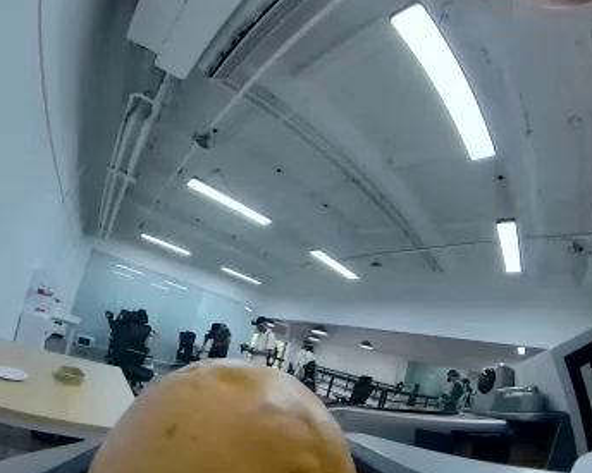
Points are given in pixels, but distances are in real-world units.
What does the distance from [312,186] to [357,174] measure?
0.946 metres

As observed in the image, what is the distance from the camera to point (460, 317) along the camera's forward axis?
14.027ft

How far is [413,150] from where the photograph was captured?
283.7 cm

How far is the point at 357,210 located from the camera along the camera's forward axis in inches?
167.40

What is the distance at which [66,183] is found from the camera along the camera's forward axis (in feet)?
6.713

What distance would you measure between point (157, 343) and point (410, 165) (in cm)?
527.0

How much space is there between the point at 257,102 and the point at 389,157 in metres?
1.496

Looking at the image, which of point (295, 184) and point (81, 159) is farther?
point (295, 184)

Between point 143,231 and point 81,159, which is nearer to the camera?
point 81,159

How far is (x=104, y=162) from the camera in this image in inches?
134.29

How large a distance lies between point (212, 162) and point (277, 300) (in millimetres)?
3327

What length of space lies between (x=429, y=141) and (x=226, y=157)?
2.479 m

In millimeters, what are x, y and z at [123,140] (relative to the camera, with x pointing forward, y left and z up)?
(2156, 1546, 1017)

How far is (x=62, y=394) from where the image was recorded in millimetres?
582

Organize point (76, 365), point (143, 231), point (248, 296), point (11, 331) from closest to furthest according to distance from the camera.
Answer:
point (76, 365) → point (11, 331) → point (143, 231) → point (248, 296)

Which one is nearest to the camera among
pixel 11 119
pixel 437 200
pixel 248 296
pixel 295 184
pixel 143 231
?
pixel 11 119

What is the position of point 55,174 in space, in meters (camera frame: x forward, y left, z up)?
(1.646, 1.914, 0.671)

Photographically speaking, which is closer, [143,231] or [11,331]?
[11,331]

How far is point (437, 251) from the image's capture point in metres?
4.449

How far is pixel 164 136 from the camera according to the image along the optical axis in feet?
10.985

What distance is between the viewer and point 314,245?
5.650m

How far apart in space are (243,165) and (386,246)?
9.642 feet

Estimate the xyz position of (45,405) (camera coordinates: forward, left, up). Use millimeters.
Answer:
(459, 793, -508)
